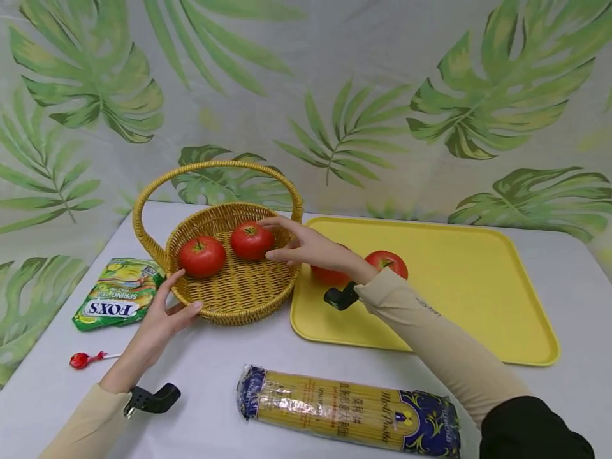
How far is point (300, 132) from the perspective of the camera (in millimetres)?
534

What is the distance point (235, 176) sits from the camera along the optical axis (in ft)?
2.077

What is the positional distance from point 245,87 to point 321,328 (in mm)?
446

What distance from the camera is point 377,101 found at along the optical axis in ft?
1.501

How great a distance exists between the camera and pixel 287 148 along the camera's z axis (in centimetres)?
56.6

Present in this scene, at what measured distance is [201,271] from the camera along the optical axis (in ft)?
1.763

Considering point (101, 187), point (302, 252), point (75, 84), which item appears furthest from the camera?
point (101, 187)

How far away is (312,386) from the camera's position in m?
0.437

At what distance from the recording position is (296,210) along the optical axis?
1.605 ft

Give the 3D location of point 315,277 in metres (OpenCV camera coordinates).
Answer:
(0.018, 0.103, 0.595)

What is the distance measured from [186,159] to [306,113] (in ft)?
0.894

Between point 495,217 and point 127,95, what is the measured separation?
74.4 cm

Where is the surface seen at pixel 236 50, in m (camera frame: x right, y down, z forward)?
(-0.099, -0.282, 0.435)

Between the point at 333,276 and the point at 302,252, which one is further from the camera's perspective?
the point at 333,276

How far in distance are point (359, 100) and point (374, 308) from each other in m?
0.333

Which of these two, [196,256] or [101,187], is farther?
[101,187]

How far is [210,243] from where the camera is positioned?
0.548 metres

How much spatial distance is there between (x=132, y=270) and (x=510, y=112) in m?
0.684

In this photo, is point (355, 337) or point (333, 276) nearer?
point (355, 337)

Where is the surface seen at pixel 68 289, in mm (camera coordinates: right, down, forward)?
(-432, 121, 539)

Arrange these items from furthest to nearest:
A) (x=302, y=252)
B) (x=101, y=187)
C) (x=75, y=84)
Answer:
(x=101, y=187)
(x=75, y=84)
(x=302, y=252)

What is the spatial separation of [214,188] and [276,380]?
45.0 cm

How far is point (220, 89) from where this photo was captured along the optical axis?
484 mm
